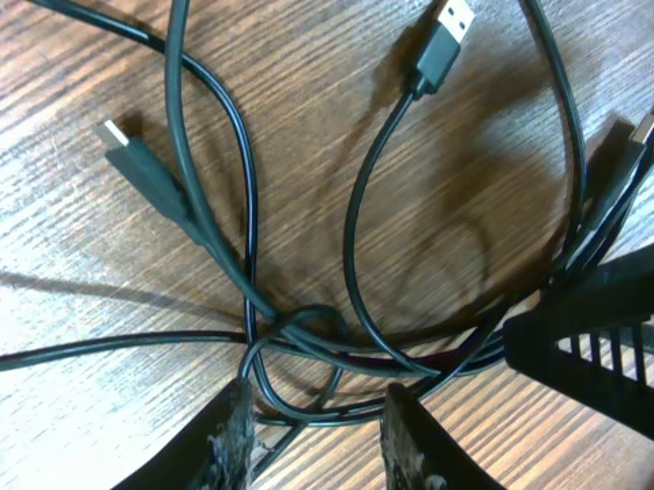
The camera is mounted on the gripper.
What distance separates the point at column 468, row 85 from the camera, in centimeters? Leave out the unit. 14.9
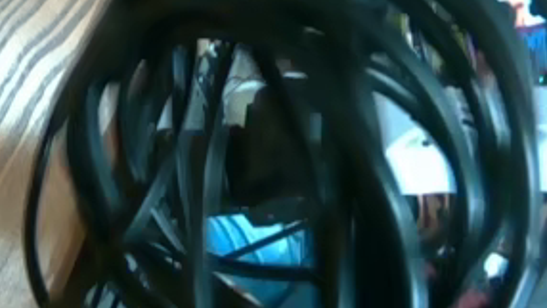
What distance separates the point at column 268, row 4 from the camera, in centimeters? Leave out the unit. 8.8
